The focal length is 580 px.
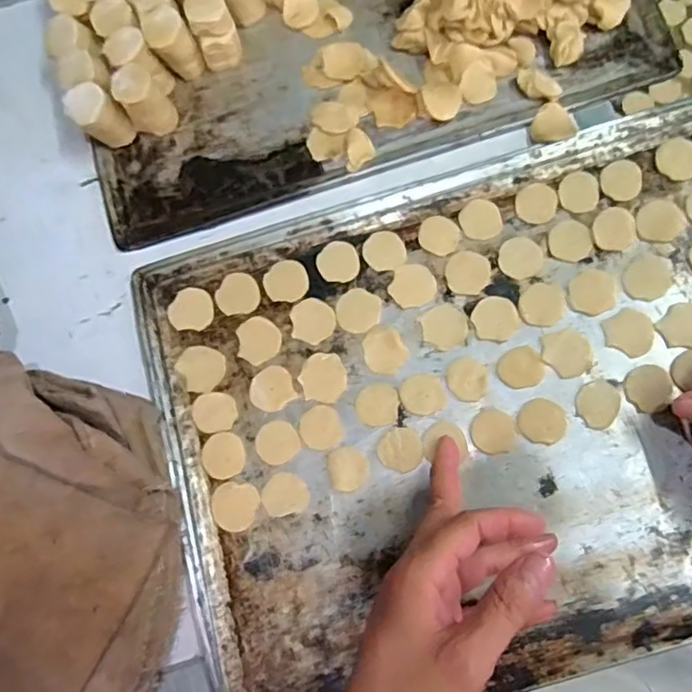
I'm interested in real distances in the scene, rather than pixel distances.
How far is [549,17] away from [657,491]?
0.363 metres

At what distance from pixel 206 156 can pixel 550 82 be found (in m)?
0.270

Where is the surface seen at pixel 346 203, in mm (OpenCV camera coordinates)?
(3, -103, 443)

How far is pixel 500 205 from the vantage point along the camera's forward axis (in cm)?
42.0

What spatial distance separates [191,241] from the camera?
46.1 cm

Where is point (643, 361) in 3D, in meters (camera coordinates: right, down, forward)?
(0.197, 0.011, 0.364)

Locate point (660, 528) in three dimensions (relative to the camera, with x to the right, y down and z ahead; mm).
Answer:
(198, 115, 334)

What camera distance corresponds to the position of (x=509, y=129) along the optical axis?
1.460ft

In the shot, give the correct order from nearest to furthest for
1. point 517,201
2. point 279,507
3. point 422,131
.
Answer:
point 279,507 < point 517,201 < point 422,131

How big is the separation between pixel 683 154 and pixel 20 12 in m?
0.553

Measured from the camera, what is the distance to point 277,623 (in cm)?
35.4

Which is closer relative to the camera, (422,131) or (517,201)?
(517,201)

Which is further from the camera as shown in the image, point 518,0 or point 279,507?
point 518,0

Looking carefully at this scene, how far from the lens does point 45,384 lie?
41.4 cm

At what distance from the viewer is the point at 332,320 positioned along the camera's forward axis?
1.363 ft

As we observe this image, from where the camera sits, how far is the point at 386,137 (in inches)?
18.33

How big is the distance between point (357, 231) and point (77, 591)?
30.2cm

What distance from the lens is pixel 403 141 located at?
18.18 inches

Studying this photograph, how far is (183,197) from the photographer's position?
18.55 inches

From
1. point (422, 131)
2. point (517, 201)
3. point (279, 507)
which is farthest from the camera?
point (422, 131)

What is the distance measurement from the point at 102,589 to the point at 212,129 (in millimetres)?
349

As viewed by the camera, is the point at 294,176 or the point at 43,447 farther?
the point at 294,176

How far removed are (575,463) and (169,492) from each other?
268mm
